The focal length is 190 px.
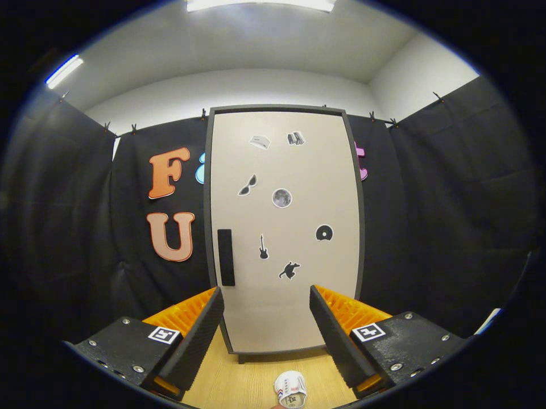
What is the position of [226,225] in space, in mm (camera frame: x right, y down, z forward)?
(-97, 51, 379)

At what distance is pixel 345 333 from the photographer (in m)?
0.068

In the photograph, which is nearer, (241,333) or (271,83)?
(241,333)

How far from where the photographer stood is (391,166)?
1.110 m

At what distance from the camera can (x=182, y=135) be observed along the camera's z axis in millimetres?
928

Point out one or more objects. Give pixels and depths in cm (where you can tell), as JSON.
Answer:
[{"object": "wooden floor", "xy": [246, 380]}, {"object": "shoe cabinet", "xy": [285, 317], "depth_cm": 36.9}, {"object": "dark vertical handle", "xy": [226, 257], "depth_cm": 36.1}, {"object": "cabinet door", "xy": [291, 227], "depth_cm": 38.7}]

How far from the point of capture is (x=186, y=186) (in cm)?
88.4

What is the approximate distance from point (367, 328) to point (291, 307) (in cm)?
37.0

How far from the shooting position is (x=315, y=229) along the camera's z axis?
38.9 cm

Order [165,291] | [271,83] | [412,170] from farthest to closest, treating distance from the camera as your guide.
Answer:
1. [271,83]
2. [412,170]
3. [165,291]

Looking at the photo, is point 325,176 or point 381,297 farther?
point 381,297

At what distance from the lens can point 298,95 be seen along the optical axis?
1348mm

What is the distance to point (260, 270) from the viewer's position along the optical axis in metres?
0.375

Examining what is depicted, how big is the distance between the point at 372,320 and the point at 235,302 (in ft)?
1.222

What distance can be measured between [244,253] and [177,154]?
2.738 ft

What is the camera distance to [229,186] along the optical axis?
0.389 m

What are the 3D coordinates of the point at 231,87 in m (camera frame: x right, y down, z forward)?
(-0.337, -1.144, 1.249)

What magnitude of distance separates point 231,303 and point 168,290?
731mm
